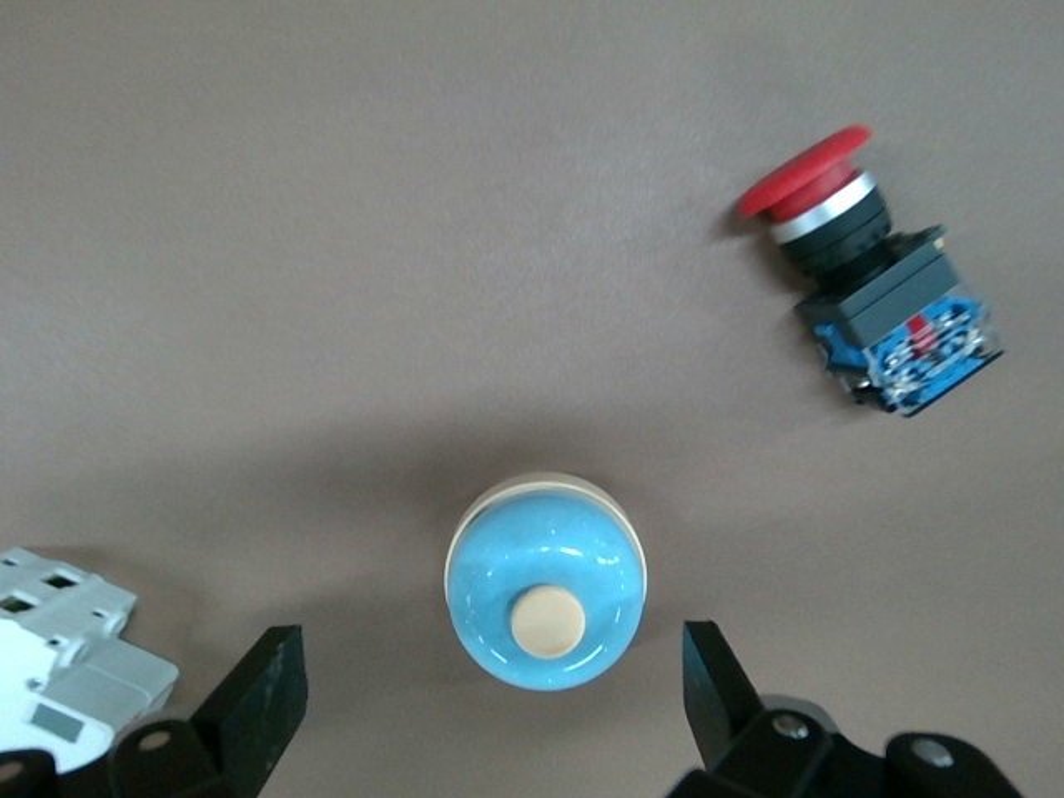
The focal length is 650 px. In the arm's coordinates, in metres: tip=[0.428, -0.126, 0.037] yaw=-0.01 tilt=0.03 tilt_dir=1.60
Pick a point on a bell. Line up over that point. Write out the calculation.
Bell: at (547, 600)
Going straight down, the gripper lands at: (495, 614)
Offset right in the picture ~ 0.015 m
Offset up in the picture ~ 0.006 m
Picture right, in the arm's axes = (cos(yaw), sin(yaw)) = (cos(-0.01), sin(-0.01)) = (1.000, -0.010)
Picture up, in the arm's axes = (-sin(yaw), cos(yaw)) = (0.010, 1.000)
Move = offset right * picture right + offset up * picture up = 0.015 * (1.000, -0.010) + 0.006 * (0.010, 1.000) = (0.015, 0.006) m
Target = tip + move = (0.428, -0.126) + (0.015, 0.006) = (0.443, -0.120) m
Length of the move = sqrt(0.015**2 + 0.006**2) = 0.016 m
Lined up to begin with (within 0.02 m)? 0.016 < 0.02, so yes
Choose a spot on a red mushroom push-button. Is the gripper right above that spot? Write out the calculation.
Red mushroom push-button: at (848, 281)
Going straight down, the gripper lands at: (495, 614)
Offset right in the picture ~ 0.101 m
Offset up in the picture ~ 0.091 m
Picture right, in the arm's axes = (cos(yaw), sin(yaw)) = (cos(-0.01), sin(-0.01)) = (1.000, -0.010)
Picture up, in the arm's axes = (-sin(yaw), cos(yaw)) = (0.010, 1.000)
Move = offset right * picture right + offset up * picture up = 0.101 * (1.000, -0.010) + 0.091 * (0.010, 1.000) = (0.102, 0.090) m
Target = tip + move = (0.428, -0.126) + (0.102, 0.090) = (0.530, -0.036) m
Length of the move = sqrt(0.102**2 + 0.090**2) = 0.136 m
Lined up (within 0.02 m)? 0.136 >= 0.02, so no
